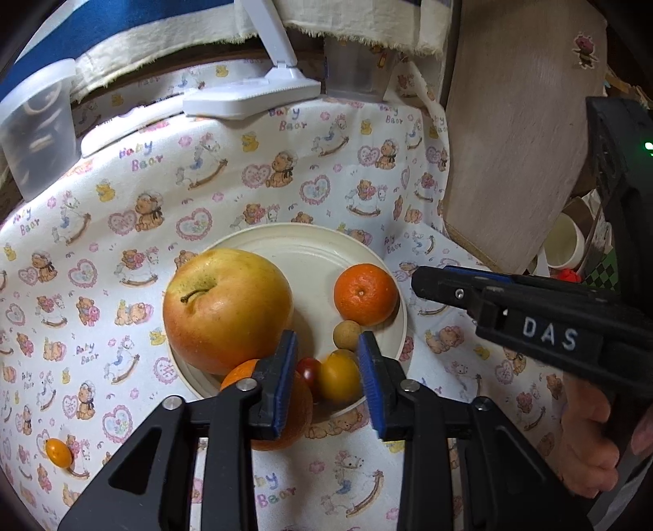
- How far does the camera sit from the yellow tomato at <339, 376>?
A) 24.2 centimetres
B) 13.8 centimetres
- B)
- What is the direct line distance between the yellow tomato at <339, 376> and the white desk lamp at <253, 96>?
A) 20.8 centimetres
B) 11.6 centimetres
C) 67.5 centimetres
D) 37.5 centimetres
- A)
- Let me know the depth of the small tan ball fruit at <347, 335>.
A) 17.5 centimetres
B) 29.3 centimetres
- A)
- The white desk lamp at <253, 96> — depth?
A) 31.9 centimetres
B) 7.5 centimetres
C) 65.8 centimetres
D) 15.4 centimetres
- D)
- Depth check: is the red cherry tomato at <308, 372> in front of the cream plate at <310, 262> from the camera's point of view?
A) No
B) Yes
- B)
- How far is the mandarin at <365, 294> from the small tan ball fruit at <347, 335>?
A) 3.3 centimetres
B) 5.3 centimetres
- A)
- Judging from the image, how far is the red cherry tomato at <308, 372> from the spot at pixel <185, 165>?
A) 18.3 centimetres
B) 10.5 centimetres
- A)
